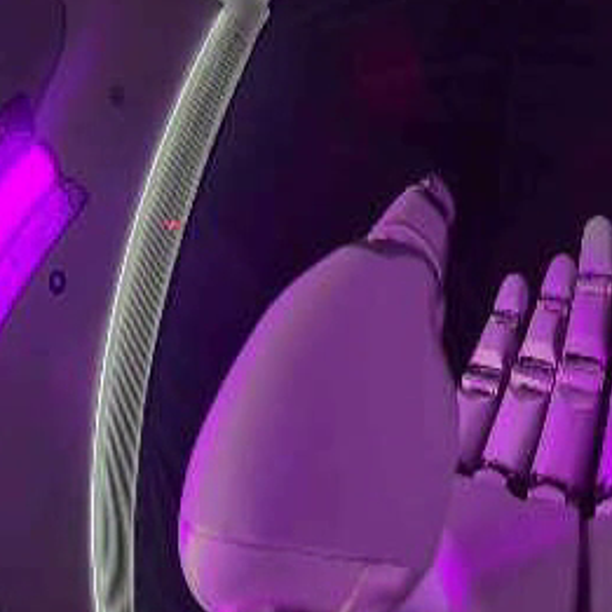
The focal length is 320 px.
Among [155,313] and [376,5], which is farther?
[155,313]

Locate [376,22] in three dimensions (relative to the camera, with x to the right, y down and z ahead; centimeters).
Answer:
(19.3, -79.8, 93.2)

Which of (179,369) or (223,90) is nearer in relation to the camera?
(179,369)

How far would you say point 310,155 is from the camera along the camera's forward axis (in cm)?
93.3

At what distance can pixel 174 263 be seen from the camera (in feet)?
4.313

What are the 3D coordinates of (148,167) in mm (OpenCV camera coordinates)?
(-725, -464, 1330)

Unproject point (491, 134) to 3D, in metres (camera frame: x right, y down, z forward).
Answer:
(0.391, -0.308, 0.575)

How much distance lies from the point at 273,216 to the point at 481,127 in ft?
2.034

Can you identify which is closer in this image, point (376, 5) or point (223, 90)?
point (376, 5)

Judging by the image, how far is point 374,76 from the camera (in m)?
0.860

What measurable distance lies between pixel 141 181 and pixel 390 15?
113.0cm

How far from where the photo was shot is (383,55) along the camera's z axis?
0.861 metres

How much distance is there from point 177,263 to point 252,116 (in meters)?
0.567

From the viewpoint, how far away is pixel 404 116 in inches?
29.36

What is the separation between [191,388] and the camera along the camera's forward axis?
1.027 m

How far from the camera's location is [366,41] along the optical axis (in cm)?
93.1

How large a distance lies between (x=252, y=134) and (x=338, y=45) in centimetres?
42.6

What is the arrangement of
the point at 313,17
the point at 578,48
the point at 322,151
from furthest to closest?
1. the point at 313,17
2. the point at 322,151
3. the point at 578,48

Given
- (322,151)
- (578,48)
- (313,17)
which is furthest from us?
(313,17)

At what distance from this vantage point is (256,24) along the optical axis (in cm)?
152.4

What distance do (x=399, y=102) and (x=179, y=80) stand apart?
1140mm

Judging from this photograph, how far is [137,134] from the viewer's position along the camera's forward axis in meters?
1.263

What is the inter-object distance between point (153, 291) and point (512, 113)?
1334mm
